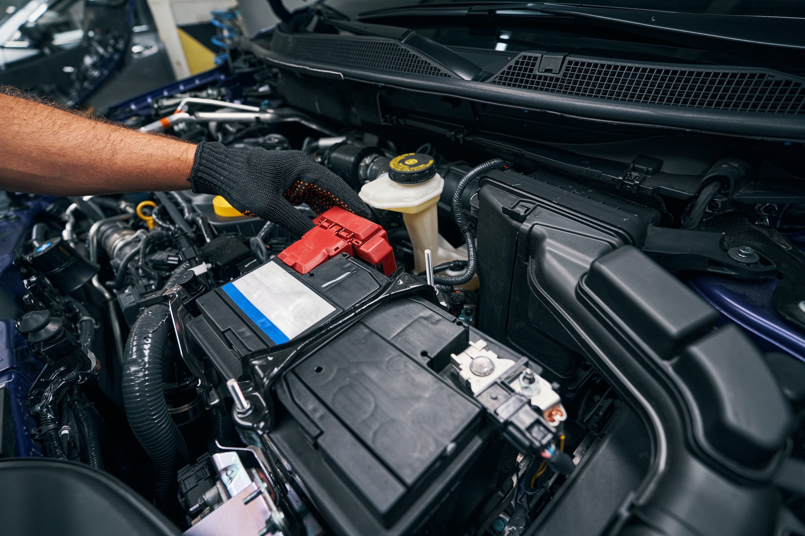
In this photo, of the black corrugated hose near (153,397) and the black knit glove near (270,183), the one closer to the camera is the black corrugated hose.
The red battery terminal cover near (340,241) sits 42 centimetres from the camera.
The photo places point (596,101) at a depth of 37 centimetres.
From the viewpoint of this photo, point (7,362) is 38 centimetres away.
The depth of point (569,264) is 33 centimetres.
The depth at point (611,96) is 37 centimetres.
